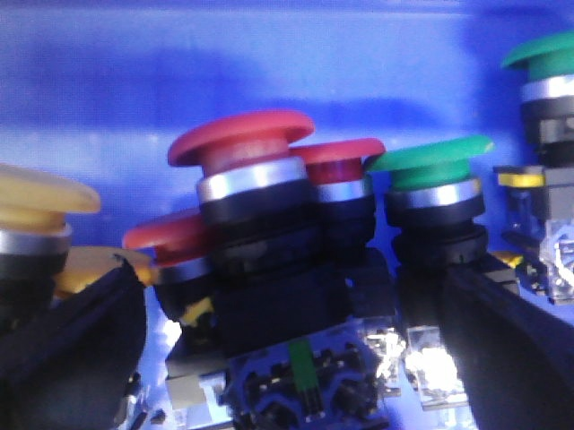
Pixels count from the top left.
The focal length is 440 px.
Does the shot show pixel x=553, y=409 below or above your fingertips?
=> Below.
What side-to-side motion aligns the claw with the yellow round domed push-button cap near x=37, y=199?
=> 56 millimetres to the left.
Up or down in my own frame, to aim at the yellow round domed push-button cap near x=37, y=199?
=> Up.
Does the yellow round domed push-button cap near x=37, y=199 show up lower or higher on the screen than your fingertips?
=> Higher.
